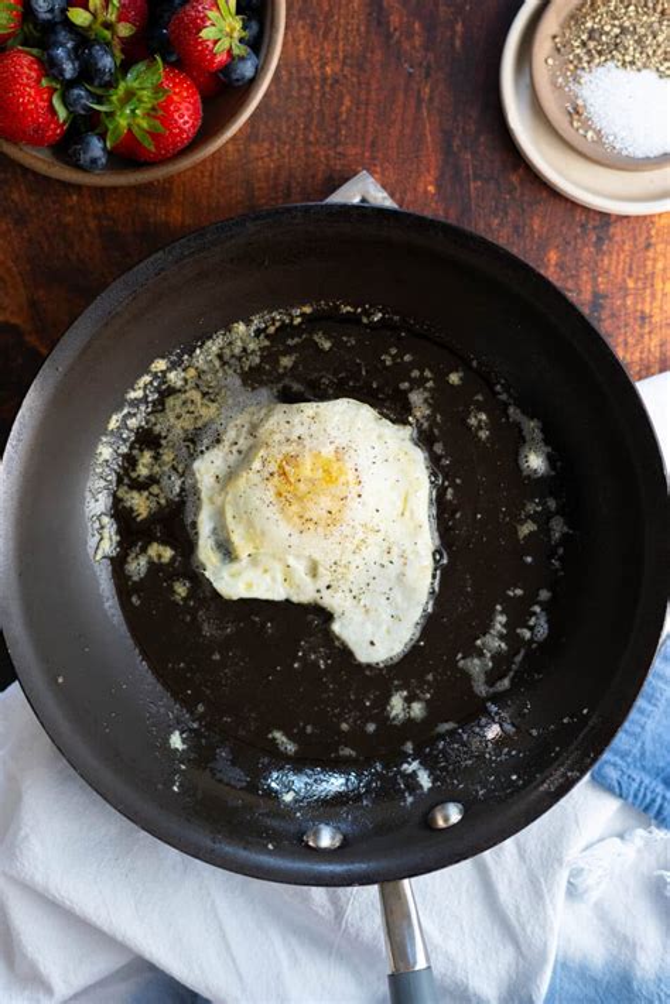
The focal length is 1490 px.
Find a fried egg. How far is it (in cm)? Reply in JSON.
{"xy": [321, 520], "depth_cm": 64.9}
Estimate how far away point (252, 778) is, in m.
0.665
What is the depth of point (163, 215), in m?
0.650
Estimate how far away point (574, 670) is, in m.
0.660
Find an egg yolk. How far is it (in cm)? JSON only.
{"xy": [313, 487], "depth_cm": 64.9}
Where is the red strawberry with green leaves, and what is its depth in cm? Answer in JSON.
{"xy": [151, 112], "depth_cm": 60.4}
